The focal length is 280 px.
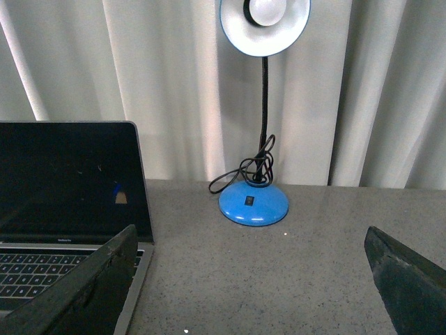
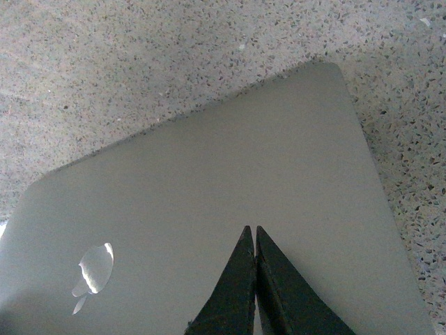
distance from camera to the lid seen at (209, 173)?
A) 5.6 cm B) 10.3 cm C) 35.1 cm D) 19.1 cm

D) 19.1 cm

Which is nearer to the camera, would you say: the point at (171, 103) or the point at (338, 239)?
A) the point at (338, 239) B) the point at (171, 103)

A) the point at (338, 239)

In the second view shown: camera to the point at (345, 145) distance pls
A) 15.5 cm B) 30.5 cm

A) 15.5 cm

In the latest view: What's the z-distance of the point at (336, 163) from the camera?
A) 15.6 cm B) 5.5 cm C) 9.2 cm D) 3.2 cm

A) 15.6 cm

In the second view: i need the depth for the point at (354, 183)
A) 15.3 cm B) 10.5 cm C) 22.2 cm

A) 15.3 cm

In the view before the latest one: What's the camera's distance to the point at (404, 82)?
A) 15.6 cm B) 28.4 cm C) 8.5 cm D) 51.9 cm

D) 51.9 cm

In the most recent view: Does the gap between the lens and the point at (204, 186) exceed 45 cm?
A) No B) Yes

A) No

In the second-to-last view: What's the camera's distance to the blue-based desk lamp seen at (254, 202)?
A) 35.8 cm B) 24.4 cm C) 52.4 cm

C) 52.4 cm

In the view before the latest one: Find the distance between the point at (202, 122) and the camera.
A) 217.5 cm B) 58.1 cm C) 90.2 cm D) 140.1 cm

B) 58.1 cm

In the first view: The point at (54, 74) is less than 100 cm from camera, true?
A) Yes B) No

A) Yes

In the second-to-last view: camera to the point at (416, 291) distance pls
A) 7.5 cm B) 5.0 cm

A) 7.5 cm

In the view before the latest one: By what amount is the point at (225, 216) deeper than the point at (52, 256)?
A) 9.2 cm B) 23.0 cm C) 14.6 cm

A) 9.2 cm

